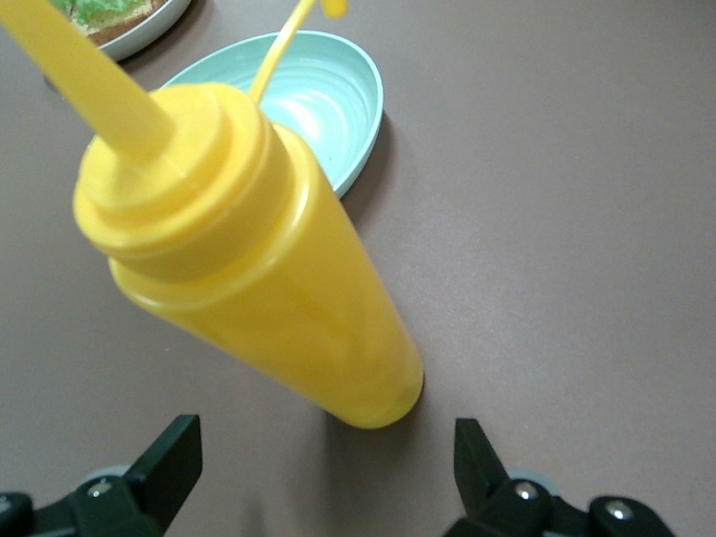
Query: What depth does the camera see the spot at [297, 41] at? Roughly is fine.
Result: About 0.31 meters from the camera.
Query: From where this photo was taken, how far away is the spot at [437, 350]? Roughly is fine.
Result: About 0.20 meters.
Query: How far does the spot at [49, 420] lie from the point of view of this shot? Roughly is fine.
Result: It's about 0.24 meters away.
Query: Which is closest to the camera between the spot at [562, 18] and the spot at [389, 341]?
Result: The spot at [389, 341], by the look of it.
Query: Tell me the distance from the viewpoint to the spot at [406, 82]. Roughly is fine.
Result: Estimated at 0.30 meters.
